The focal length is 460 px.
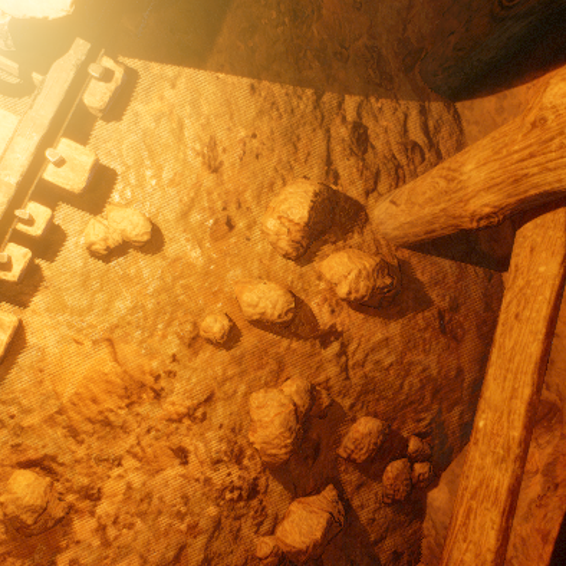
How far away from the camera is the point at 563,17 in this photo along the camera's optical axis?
2.41 metres

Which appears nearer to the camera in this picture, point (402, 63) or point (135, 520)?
point (135, 520)

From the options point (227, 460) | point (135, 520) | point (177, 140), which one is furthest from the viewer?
point (177, 140)

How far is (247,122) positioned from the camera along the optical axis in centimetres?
245

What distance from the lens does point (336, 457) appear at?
2472 millimetres

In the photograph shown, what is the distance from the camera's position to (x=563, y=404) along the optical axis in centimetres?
229

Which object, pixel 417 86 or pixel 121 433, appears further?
pixel 417 86

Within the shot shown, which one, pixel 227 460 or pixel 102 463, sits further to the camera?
pixel 227 460

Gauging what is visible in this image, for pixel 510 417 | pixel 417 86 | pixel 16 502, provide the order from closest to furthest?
pixel 510 417 < pixel 16 502 < pixel 417 86

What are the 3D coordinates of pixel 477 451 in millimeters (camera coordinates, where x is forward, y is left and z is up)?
(1662, -741, -641)

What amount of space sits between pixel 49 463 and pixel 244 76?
2040mm

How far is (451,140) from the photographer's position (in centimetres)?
291

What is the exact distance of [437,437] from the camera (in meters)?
2.59

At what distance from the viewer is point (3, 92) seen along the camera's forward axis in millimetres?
2177

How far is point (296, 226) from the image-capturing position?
234 cm

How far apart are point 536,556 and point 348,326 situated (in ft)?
4.47

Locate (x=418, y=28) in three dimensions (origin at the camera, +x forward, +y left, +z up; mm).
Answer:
(3021, -901, 1665)

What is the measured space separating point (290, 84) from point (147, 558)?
241cm

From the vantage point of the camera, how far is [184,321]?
229 centimetres

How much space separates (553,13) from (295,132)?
4.68ft

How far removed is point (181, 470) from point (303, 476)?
65 cm

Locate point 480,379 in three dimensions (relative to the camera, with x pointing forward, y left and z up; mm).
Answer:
(2598, -1169, -573)

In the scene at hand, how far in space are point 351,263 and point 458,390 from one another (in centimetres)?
104
